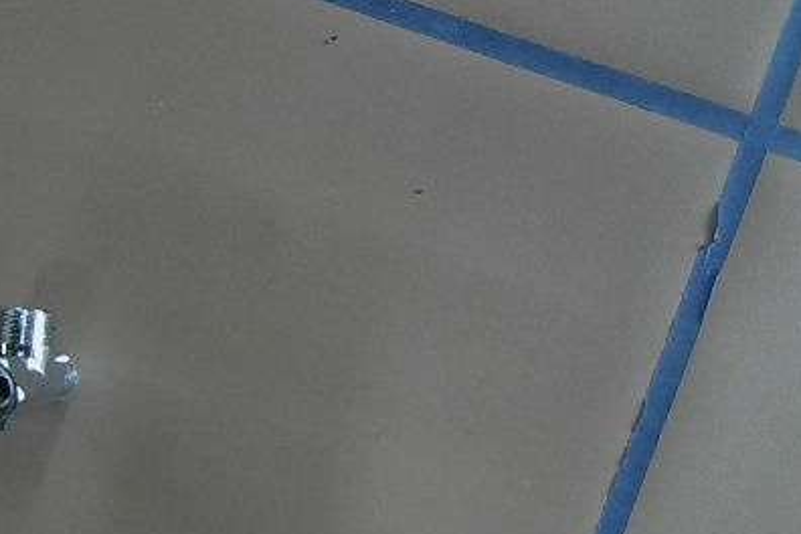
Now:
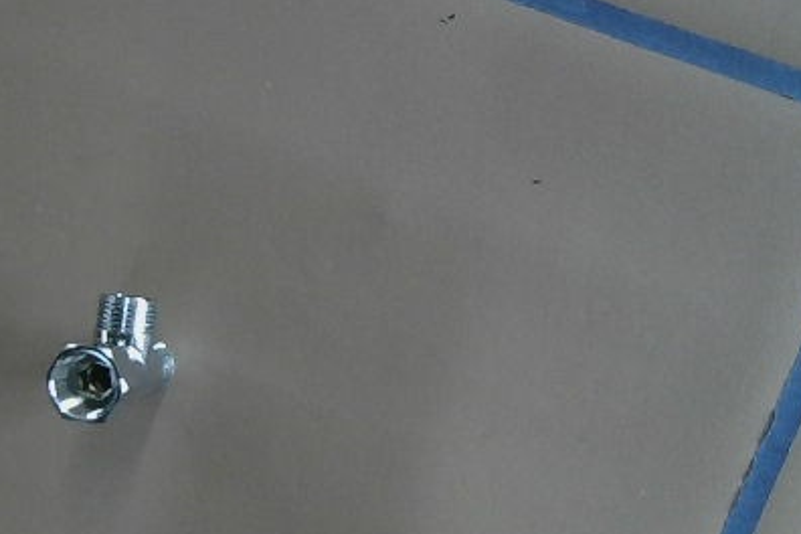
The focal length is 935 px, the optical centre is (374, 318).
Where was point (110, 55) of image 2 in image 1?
[8, 79]
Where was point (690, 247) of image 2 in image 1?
[562, 250]
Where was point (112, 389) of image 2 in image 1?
[9, 398]
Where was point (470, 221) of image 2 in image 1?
[357, 230]
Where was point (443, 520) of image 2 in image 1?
[341, 516]
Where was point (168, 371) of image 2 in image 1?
[71, 381]
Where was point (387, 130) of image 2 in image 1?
[276, 145]
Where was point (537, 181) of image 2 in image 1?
[418, 190]
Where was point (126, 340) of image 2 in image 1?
[25, 351]
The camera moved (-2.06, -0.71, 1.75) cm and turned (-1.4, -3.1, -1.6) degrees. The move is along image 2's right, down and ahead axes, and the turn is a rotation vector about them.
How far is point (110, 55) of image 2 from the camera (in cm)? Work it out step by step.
Same point in image 1: (8, 79)
Lens distortion: small
Corrected for the turn = (8, 79) rotated by (1.4, 3.1, 1.6) degrees = (70, 50)
Shift in x = 70 − 110 = -40 px
Pixels from centre = 70 − 374 = -304 px
Depth = (focal length × move right − pixels from centre × move ahead) / shift = (935 × (-2.06) − (-304) × 1.75) / (-40) = (-1926.1 − (-532)) / (-40) = -1394.1 / (-40) = 34.9 cm
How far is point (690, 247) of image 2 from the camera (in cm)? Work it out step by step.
Same point in image 1: (562, 250)
Lens distortion: small
Corrected for the turn = (562, 250) rotated by (1.4, 3.1, 1.6) degrees = (618, 232)
Shift in x = 618 − 690 = -72 px
Pixels from centre = 618 − 374 = 244 px
Depth = (focal length × move right − pixels from centre × move ahead) / shift = (935 × (-2.06) − 244 × 1.75) / (-72) = (-1926.1 − 427) / (-72) = -2353.1 / (-72) = 32.7 cm
